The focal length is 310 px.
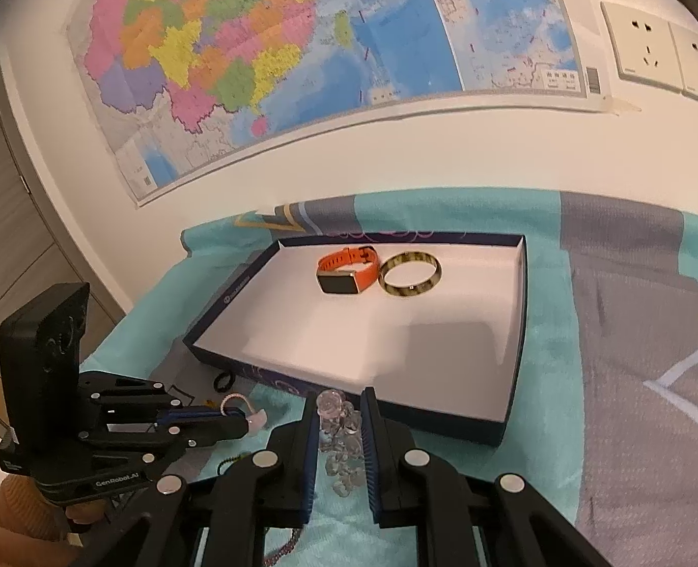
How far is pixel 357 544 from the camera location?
128 mm

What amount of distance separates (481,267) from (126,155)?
77.4 centimetres

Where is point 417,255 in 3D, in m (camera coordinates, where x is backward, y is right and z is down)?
(-0.317, 0.070, -0.029)

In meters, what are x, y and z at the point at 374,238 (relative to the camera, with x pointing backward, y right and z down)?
(-0.337, 0.028, -0.049)

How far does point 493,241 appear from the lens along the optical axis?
272 mm

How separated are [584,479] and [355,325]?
217 millimetres

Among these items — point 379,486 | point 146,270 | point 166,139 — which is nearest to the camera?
point 379,486

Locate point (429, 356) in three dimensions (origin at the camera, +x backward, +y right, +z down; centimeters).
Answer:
(-22.2, 6.0, 5.3)

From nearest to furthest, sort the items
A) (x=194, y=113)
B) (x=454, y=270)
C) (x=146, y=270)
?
(x=454, y=270) < (x=194, y=113) < (x=146, y=270)

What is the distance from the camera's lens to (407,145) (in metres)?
0.341

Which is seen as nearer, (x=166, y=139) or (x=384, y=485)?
(x=384, y=485)

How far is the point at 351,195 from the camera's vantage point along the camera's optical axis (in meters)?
0.412

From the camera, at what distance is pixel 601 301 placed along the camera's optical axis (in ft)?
0.658

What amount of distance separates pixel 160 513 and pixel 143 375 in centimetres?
34.8

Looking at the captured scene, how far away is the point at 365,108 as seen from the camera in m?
0.331

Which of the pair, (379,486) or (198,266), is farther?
(198,266)

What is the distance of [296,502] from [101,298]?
5.173 ft

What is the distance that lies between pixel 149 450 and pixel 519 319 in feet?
0.870

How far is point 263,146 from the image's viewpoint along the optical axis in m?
0.424

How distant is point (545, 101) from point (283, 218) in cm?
39.2

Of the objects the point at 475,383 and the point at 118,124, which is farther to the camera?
the point at 118,124

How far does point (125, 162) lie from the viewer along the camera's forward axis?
0.585m

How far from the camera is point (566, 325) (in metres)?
0.199
